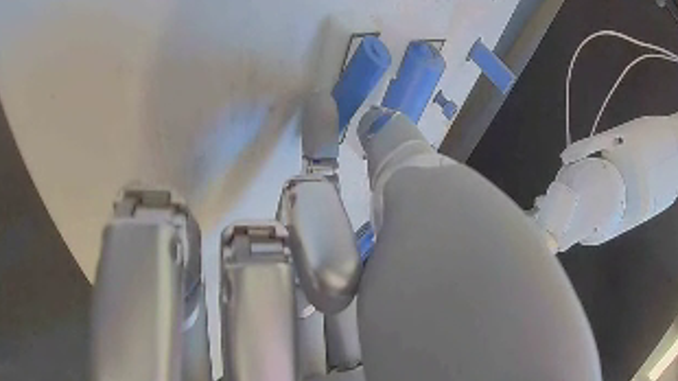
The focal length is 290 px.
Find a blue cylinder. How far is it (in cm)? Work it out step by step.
Location: (421, 68)
Edges: (398, 70), (433, 88)
Size in the image = √((433 − 398)² + (88 − 70)²) = 39 px
True size ≈ 2.0 cm
Depth = focal length × true size / size in the image = 290 × 2.0 / 39 = 14.9 cm
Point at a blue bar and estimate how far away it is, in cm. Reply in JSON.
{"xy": [493, 68], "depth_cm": 22.7}
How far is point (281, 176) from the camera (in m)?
0.154
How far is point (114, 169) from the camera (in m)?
0.074
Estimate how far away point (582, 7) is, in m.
0.525
